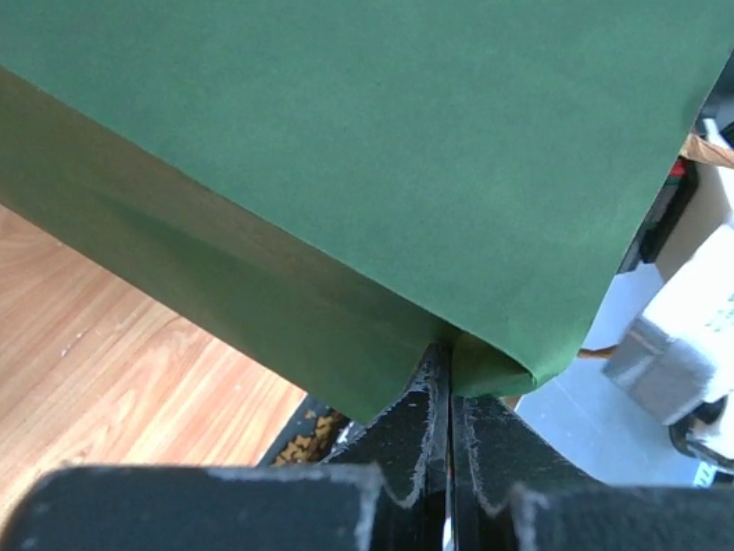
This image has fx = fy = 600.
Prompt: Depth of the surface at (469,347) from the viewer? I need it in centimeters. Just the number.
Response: 11.9

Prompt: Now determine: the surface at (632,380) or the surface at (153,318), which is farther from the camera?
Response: surface at (153,318)

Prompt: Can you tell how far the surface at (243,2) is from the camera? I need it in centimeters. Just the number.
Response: 13.3

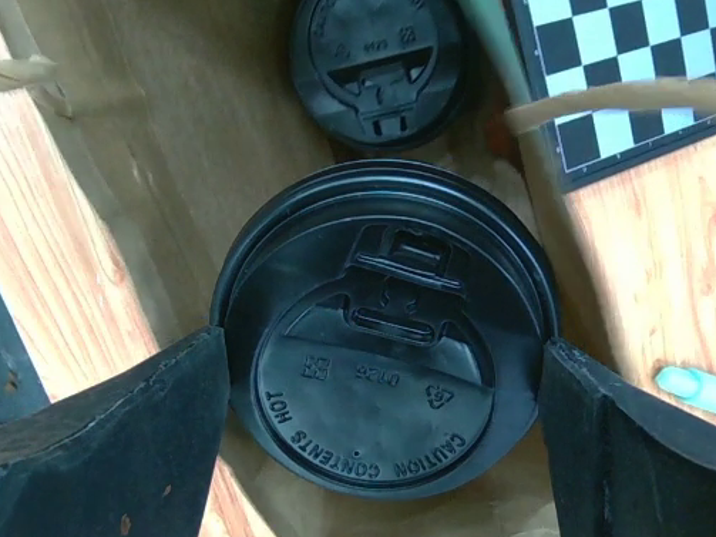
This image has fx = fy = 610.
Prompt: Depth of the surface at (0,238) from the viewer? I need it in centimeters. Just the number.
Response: 33.5

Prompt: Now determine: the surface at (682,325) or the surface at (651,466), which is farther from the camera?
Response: surface at (682,325)

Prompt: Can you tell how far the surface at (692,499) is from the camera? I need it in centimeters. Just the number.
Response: 6.2

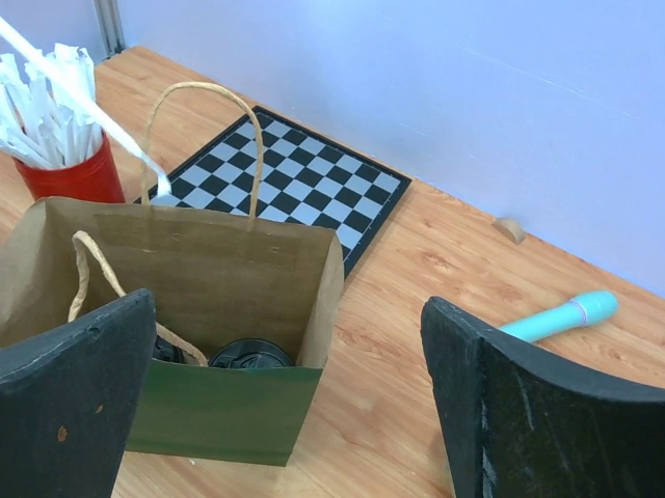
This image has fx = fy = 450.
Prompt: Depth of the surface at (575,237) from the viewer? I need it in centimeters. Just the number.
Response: 72.6

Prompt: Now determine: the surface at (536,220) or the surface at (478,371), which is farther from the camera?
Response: surface at (536,220)

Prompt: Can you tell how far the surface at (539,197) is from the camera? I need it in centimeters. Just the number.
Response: 71.0

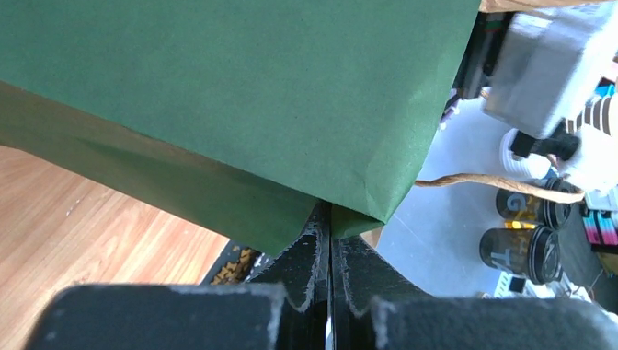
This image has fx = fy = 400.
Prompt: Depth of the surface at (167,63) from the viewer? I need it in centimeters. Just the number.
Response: 11.5

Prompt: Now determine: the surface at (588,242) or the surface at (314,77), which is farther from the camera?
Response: surface at (588,242)

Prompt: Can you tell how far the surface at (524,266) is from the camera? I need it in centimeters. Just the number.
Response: 58.8

